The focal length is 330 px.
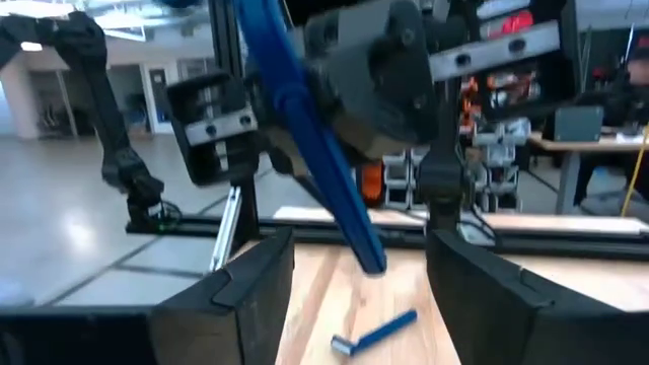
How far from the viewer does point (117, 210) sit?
10.636 ft

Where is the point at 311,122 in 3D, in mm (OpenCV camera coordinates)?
(-4, -18, 93)

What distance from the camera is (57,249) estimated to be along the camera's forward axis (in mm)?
2449

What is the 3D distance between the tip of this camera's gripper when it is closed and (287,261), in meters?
0.03

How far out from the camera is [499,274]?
0.233 ft

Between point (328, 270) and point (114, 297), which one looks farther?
point (114, 297)

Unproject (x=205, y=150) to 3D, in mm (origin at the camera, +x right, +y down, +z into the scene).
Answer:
(-67, -19, 182)

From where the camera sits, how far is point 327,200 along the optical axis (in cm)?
10.7

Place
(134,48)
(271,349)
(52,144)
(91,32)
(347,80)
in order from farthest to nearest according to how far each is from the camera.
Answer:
1. (52,144)
2. (134,48)
3. (91,32)
4. (347,80)
5. (271,349)

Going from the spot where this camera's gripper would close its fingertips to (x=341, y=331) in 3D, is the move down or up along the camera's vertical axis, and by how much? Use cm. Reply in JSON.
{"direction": "down", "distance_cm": 15.5}

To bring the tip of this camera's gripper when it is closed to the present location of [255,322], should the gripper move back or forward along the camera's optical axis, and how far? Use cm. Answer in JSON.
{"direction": "back", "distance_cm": 4.1}

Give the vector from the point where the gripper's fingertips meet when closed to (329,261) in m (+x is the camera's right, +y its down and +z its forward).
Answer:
(-0.006, 0.109, 0.437)

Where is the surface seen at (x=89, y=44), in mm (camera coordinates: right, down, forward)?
(-433, -257, 594)

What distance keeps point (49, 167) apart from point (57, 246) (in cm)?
310.0

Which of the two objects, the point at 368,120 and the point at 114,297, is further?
the point at 114,297

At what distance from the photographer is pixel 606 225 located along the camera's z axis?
0.59 meters

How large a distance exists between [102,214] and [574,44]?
376.6 cm

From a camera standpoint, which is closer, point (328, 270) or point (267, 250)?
point (267, 250)

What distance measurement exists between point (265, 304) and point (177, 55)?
208.47 inches

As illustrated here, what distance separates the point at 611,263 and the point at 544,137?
5.642ft

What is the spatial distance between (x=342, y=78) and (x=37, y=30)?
680mm

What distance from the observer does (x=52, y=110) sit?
183.89 inches

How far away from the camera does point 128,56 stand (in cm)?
451.1

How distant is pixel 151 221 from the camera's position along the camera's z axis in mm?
673

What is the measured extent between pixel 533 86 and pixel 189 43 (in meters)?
5.24

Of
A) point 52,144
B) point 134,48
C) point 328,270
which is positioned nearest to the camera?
point 328,270

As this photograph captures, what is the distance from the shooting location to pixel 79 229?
2.79m
